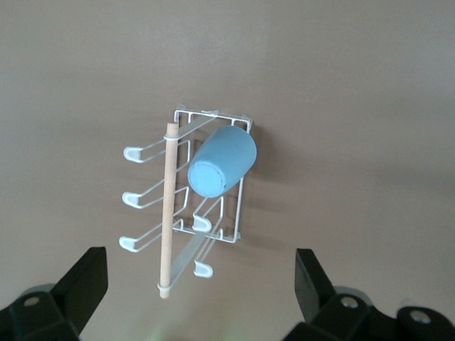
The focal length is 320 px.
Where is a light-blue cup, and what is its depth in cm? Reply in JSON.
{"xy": [227, 156], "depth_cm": 41.1}
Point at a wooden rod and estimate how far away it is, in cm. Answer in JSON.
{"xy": [171, 143], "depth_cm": 38.6}
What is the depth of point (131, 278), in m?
0.687
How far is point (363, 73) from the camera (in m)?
0.470
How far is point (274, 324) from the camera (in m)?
0.614
